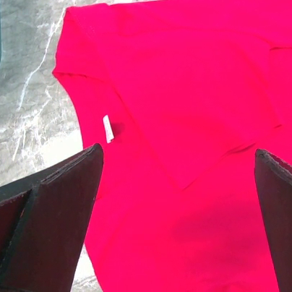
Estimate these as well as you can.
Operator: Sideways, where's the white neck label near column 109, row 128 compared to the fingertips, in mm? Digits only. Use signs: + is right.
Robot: -83
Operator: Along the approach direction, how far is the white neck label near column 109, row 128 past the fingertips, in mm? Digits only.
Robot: 108
